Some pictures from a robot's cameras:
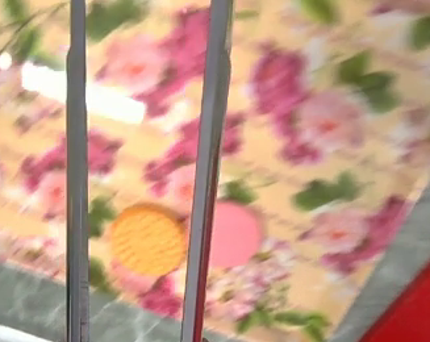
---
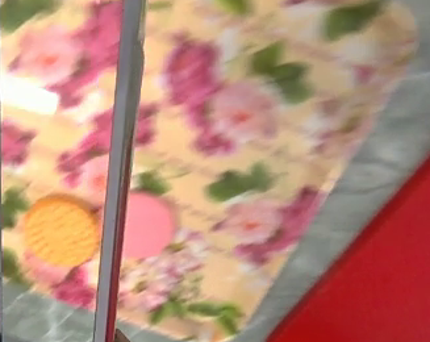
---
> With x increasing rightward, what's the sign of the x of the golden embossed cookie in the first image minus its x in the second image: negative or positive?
Positive
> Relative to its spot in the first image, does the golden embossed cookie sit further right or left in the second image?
Left
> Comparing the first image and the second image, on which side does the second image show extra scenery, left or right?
Right
